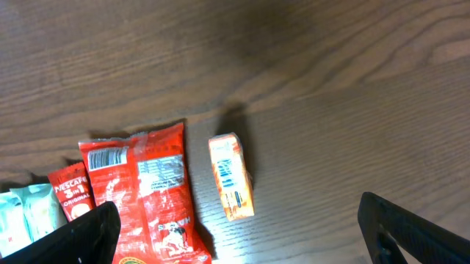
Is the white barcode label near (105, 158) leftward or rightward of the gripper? left
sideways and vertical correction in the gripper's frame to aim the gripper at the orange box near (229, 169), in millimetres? 4 millimetres left / 46 millimetres down
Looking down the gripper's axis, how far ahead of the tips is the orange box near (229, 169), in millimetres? roughly 103 millimetres
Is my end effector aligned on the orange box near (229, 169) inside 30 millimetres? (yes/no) no
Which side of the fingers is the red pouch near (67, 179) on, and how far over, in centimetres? 16.9 centimetres left
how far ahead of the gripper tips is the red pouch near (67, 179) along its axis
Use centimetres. roughly 12.6 centimetres
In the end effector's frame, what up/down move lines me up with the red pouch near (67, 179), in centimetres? 7.4 centimetres down
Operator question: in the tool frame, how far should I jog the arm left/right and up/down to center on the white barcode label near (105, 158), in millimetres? 127 millimetres left / 51 millimetres down
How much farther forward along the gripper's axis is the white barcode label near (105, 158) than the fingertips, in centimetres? roughly 13.0 centimetres
